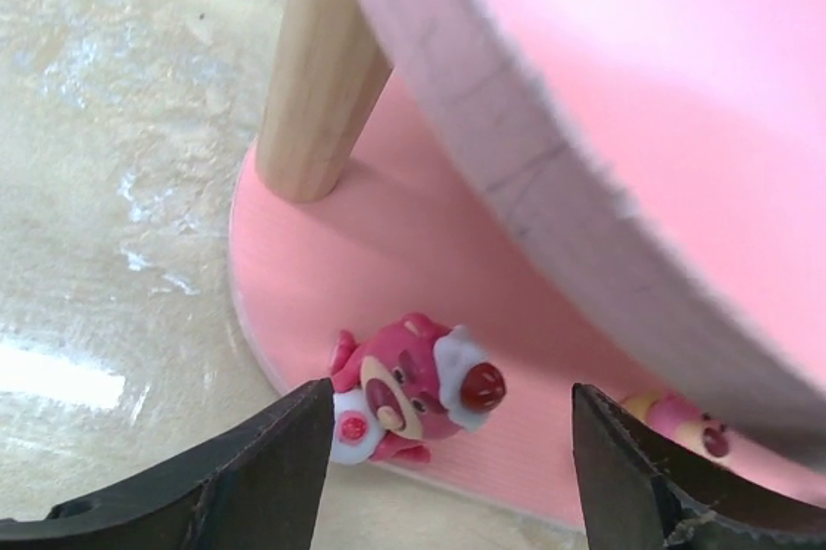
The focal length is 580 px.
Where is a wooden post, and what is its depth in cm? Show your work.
Location: (330, 68)
Endpoints: (274, 66), (382, 87)
Apparent size = sqrt((382 - 274)**2 + (87 - 66)**2) = 110 px
Physical size ~ 2.8 cm
Depth = focal length * physical size / apparent size = 580 * 2.8 / 110 = 14.8 cm
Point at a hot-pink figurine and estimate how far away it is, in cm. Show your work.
Location: (669, 413)
Endpoints: (637, 394), (728, 449)
Apparent size = sqrt((728 - 637)**2 + (449 - 394)**2) = 106 px
Physical size ~ 4.1 cm
Depth = focal length * physical size / apparent size = 580 * 4.1 / 106 = 22.4 cm
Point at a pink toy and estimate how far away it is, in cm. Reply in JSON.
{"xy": [419, 383], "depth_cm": 15.2}
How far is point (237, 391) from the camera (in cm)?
20.6
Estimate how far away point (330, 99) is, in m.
0.15
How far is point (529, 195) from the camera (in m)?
0.05
